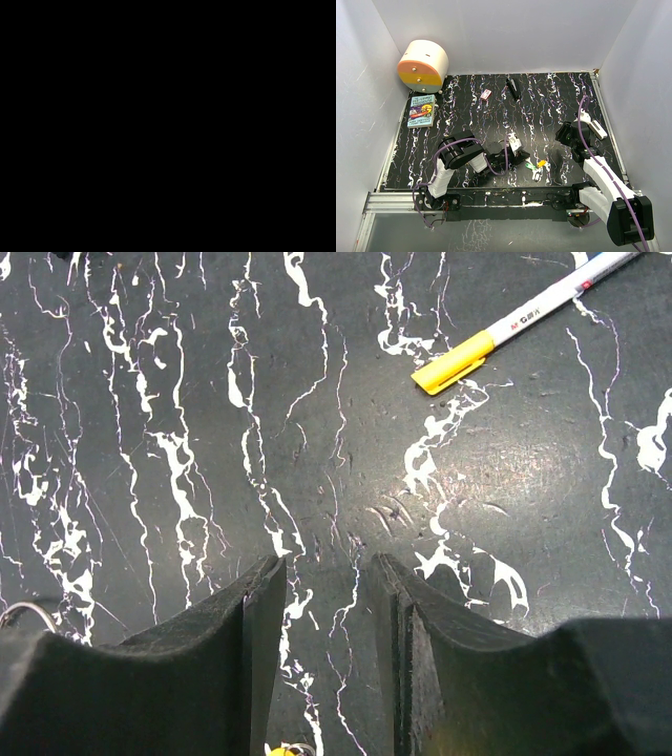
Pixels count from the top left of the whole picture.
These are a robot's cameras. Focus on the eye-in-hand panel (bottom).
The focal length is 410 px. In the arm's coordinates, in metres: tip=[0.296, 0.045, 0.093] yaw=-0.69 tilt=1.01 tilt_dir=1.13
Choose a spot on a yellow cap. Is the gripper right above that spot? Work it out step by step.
Yellow cap: pixel (453, 362)
Spot straight below the gripper: (371, 550)
Error right in the picture ≈ 0.046 m
Error up in the picture ≈ 0.095 m
Picture right, in the arm's axes = (cos(yaw), sin(yaw)) = (cos(-0.69), sin(-0.69)) = (0.771, -0.637)
Picture up, in the arm's axes = (-sin(yaw), cos(yaw)) = (0.637, 0.771)
Move = error right · picture right + error up · picture up = 0.046 · (0.771, -0.637) + 0.095 · (0.637, 0.771) = (0.096, 0.044) m
Target = tip + move = (0.296, 0.045) + (0.096, 0.044) = (0.392, 0.089) m
Length of the move = √(0.096² + 0.044²) = 0.106 m
Lined up (within 0.02 m)? 0.106 ≥ 0.02, so no
